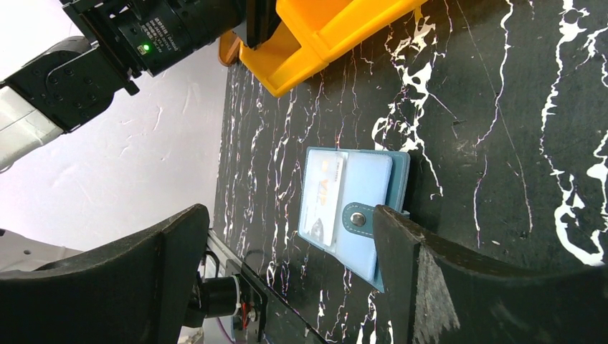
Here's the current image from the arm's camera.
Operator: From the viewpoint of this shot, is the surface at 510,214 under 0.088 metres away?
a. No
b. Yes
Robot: a
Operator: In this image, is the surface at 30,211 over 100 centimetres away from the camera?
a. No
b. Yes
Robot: a
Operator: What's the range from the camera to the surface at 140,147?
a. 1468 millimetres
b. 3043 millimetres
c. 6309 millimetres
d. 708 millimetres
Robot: d
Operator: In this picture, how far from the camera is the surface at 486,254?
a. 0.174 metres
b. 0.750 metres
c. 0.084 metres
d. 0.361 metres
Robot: a
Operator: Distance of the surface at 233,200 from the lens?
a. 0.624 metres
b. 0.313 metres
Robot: a
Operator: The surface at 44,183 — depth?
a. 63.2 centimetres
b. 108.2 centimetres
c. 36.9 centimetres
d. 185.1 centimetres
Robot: a
